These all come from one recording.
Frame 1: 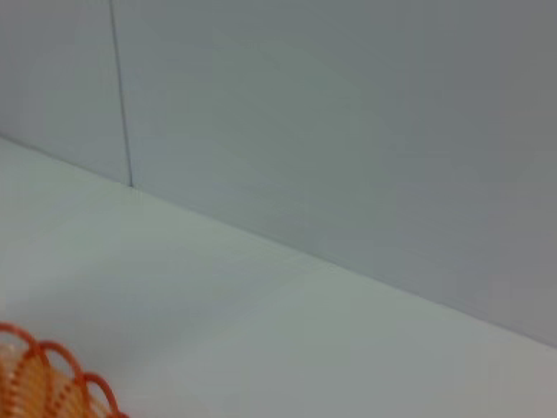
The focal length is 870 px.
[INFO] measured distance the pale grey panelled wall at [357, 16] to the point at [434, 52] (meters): 0.045
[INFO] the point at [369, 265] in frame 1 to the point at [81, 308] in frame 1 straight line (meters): 0.166
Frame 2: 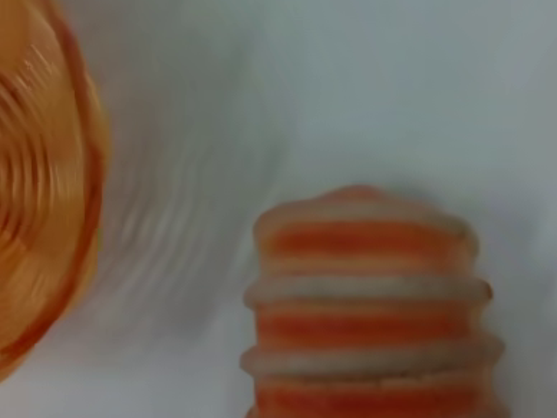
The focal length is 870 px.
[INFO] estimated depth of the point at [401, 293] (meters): 0.203
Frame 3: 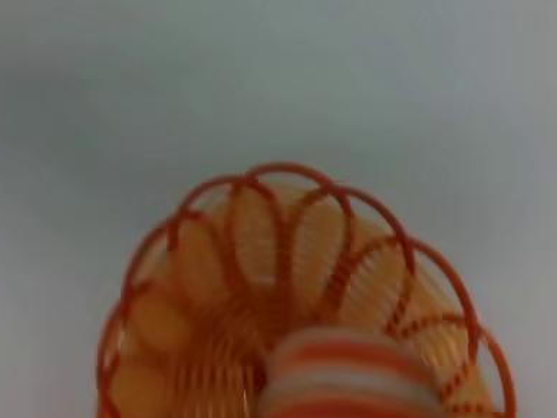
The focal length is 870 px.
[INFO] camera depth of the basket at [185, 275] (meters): 0.314
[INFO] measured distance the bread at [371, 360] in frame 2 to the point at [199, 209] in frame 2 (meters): 0.070
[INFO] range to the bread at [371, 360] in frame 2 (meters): 0.197
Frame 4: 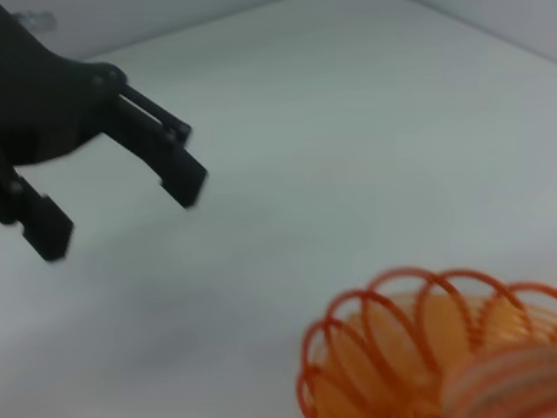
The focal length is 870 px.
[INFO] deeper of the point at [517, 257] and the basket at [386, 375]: point at [517, 257]
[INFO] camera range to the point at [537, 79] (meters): 0.616
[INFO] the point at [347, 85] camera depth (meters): 0.655
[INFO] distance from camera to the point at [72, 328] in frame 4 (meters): 0.457
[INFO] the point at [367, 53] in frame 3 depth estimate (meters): 0.369
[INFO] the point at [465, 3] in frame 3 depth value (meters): 0.387
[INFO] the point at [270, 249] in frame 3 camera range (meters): 0.325
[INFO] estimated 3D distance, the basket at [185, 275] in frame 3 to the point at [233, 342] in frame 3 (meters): 0.029
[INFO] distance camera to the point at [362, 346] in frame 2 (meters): 0.198
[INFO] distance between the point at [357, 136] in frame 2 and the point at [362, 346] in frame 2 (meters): 0.066
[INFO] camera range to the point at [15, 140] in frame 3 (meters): 0.327
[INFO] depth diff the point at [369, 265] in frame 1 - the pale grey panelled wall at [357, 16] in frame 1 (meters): 0.066
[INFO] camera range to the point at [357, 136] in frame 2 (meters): 0.240
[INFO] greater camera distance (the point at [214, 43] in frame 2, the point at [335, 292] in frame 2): point at [214, 43] in frame 2
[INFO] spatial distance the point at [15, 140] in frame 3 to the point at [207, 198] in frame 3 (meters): 0.077
